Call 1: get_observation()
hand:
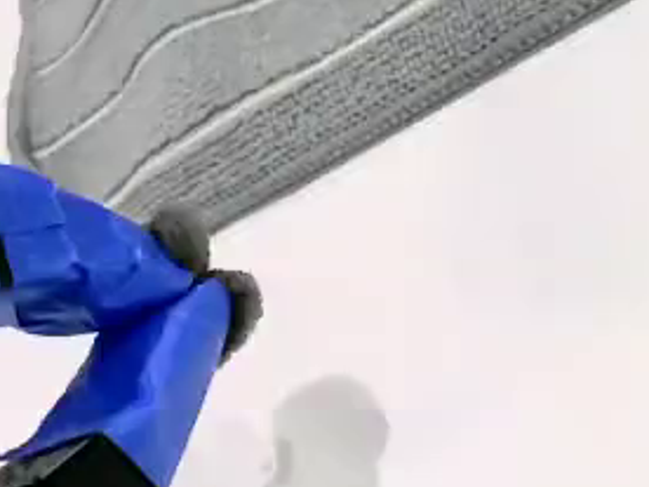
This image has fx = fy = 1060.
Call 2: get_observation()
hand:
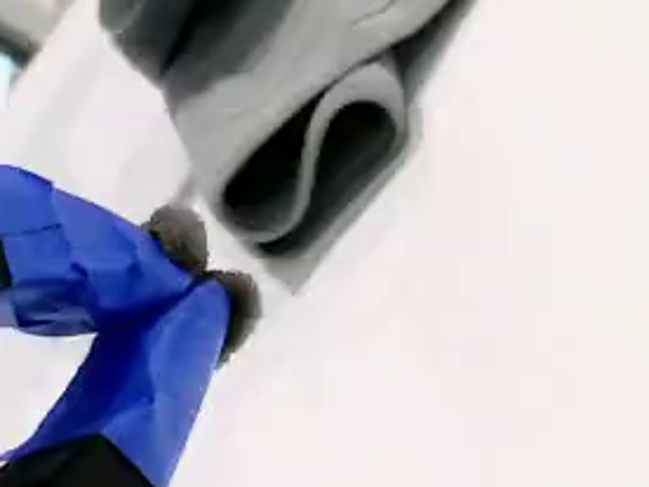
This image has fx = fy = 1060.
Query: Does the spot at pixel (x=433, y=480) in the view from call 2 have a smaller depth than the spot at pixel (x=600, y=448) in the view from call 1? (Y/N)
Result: N
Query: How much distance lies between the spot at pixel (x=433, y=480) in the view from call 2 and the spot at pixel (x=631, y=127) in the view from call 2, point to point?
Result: 80 millimeters
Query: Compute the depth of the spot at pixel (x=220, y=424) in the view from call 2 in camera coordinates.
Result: 285 millimeters
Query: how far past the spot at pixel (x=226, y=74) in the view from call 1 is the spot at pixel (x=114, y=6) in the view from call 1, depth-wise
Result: 40 millimeters
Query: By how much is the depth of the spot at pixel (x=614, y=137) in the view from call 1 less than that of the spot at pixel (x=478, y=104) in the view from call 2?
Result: 111 millimeters
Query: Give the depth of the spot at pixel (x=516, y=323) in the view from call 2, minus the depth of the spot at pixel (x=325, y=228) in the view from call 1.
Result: 41 millimeters
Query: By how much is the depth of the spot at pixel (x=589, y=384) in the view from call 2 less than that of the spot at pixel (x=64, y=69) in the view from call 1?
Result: 56 millimeters
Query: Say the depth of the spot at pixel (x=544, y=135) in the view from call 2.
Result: 230 millimeters
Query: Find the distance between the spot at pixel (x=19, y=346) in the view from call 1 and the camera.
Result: 220 millimeters
